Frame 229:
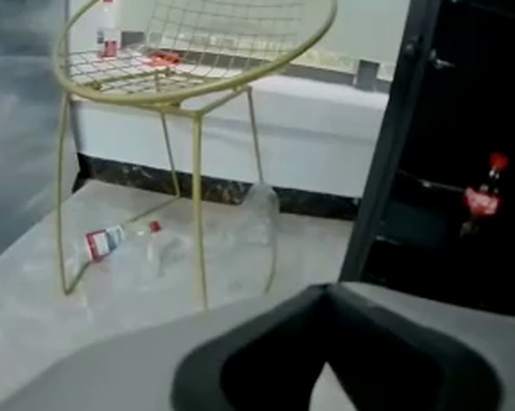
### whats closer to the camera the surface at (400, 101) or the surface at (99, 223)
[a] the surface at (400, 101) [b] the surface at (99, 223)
[a]

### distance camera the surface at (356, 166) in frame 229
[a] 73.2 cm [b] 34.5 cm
[a]

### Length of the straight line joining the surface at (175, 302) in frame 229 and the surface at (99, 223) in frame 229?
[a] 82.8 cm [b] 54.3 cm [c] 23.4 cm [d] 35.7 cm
[d]

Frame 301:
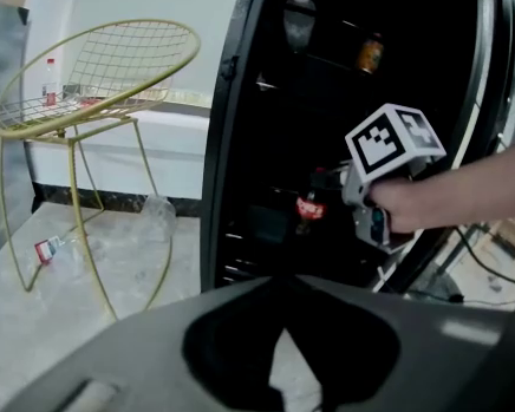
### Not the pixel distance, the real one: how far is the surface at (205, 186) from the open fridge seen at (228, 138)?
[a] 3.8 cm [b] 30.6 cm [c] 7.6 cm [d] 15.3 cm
[c]

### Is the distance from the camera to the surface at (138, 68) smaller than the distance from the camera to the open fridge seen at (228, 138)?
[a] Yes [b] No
[b]

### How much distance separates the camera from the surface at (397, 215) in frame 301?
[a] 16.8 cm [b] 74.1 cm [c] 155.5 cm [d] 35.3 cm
[a]

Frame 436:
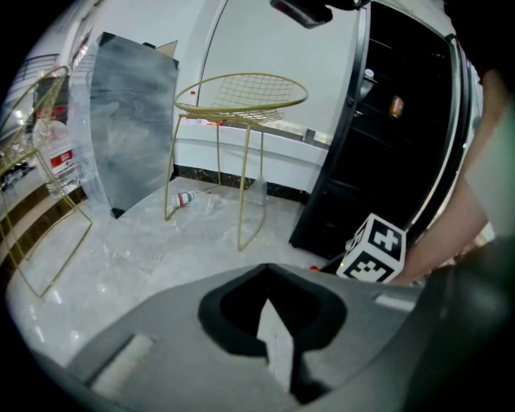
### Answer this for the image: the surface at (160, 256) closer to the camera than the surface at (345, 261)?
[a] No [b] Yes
[a]

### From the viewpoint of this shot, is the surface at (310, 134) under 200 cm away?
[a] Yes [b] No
[a]

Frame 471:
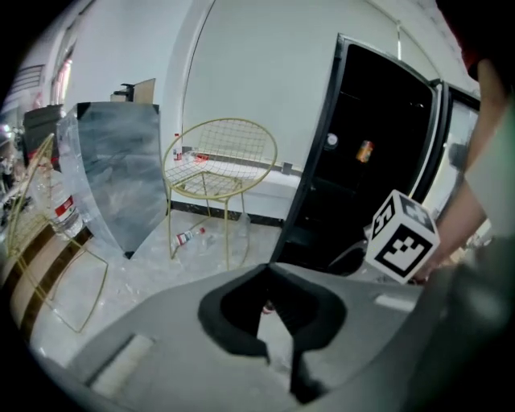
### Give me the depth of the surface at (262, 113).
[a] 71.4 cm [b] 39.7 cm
[a]

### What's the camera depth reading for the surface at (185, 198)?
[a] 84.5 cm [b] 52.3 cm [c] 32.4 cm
[a]

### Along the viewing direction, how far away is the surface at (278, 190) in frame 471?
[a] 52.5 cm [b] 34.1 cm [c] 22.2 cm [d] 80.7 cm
[d]

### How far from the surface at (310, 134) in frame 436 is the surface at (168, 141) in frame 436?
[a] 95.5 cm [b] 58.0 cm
[a]

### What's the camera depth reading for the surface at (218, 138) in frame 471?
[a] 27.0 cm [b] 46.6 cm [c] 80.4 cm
[c]

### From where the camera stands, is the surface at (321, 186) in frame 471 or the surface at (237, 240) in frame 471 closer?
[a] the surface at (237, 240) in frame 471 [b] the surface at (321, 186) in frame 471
[b]

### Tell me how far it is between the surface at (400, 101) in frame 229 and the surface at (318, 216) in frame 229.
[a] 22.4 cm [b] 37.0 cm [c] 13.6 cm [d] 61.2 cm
[d]

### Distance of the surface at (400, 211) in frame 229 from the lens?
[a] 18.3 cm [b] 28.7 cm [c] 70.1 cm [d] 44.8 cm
[d]

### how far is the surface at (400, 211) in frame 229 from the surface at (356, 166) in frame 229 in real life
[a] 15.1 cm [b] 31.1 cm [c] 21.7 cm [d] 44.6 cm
[b]

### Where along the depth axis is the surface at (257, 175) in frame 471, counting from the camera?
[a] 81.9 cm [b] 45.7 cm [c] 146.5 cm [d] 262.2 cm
[a]

